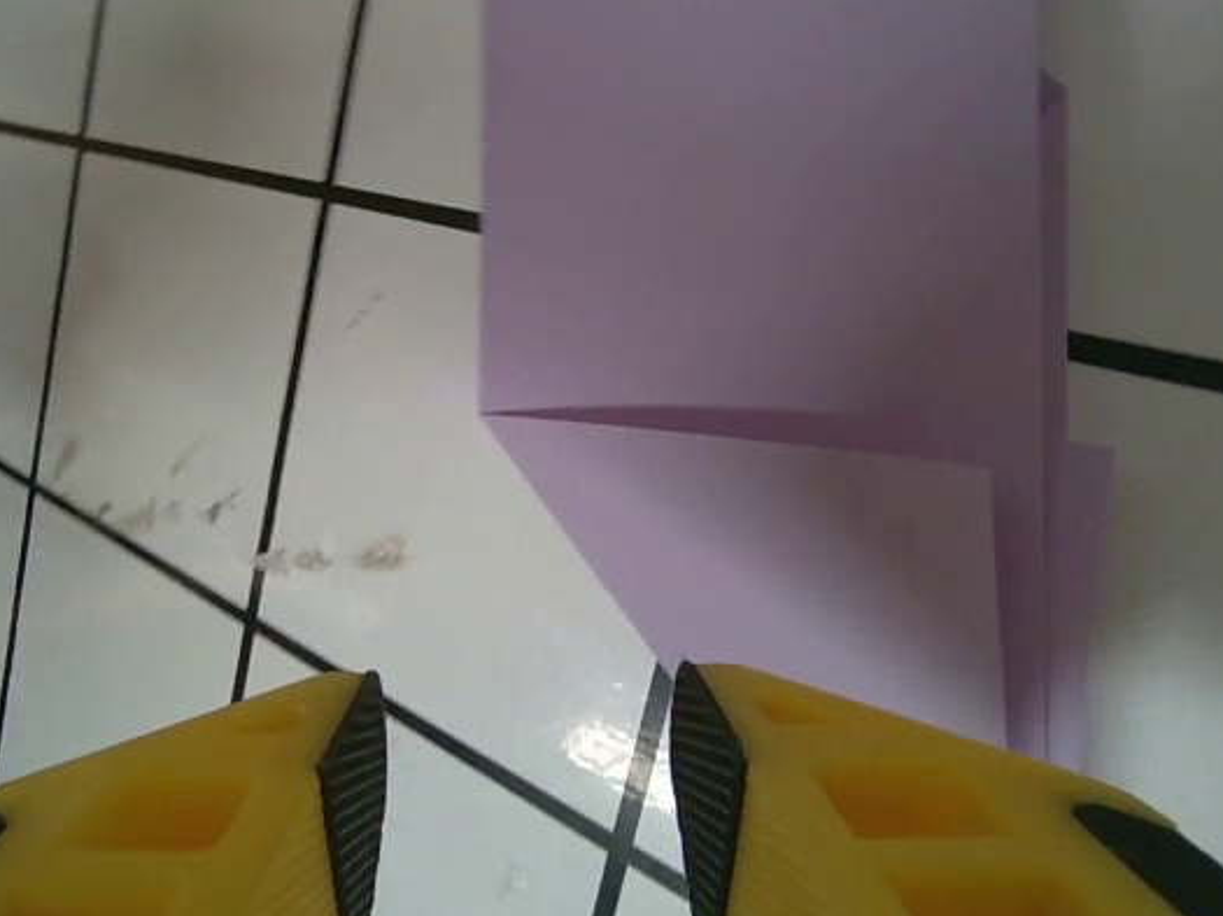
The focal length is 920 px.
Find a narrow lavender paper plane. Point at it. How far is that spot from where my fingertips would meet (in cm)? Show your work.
Where the fingertips would meet: at (529, 715), depth ≈ 9.3 cm
Narrow lavender paper plane: at (776, 213), depth ≈ 14.4 cm
Ahead = object depth − fingertip depth = 14.4 − 9.3 = 5.1 cm
Right of the fingertips ≈ 4.0 cm
Down from the fingertips ≈ -6.0 cm
Total distance = √(ahead² + right² + down²) = √(5.1² + 4.0² + (-6.0)²) = 8.8 cm
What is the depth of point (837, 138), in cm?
13.9
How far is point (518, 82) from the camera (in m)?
0.172
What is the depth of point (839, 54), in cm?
13.8
